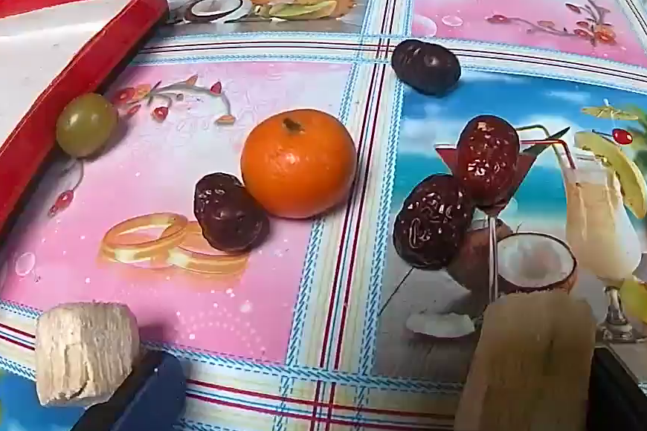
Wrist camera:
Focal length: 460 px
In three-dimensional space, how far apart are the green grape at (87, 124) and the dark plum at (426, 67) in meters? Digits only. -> 0.132
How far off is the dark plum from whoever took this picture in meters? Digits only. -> 0.164
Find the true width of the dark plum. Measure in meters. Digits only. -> 0.027
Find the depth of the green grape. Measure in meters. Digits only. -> 0.147
